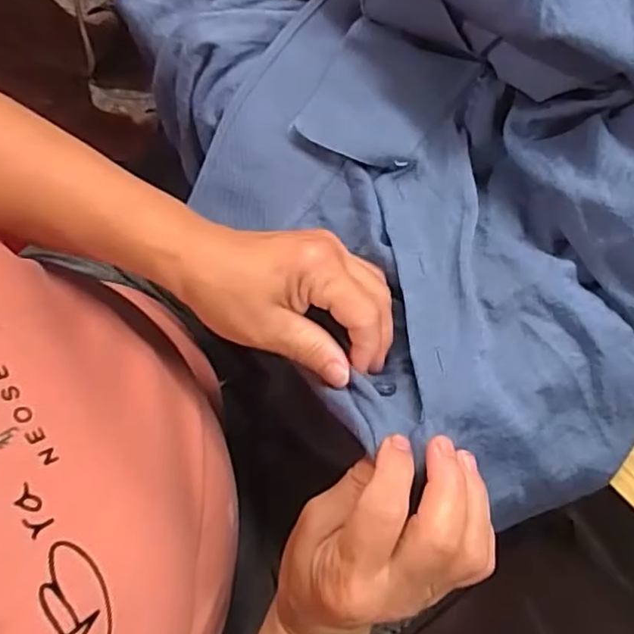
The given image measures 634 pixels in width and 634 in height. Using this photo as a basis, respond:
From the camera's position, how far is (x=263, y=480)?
453 millimetres

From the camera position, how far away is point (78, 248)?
0.326 meters

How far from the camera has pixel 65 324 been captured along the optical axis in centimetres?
30.1

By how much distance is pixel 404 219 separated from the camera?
0.355 m

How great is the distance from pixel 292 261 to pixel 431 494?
0.123 metres

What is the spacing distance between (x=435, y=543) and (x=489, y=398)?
81 mm

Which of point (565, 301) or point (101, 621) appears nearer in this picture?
point (101, 621)

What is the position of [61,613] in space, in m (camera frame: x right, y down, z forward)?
(-0.080, 0.094, 0.231)

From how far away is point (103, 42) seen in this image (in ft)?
3.655

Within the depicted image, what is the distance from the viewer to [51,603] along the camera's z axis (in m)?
0.231

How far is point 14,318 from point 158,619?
133 mm

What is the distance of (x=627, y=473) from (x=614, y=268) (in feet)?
0.414

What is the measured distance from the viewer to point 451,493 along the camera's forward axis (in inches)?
10.43

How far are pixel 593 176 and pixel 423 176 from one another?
103mm

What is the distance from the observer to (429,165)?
0.350m

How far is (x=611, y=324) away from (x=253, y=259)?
19.4 cm

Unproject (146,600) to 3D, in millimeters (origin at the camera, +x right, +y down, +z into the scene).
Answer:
(-60, 104, 259)

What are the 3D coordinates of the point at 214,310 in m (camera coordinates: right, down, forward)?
(-0.046, -0.006, 0.305)

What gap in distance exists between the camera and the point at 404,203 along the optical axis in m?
0.360
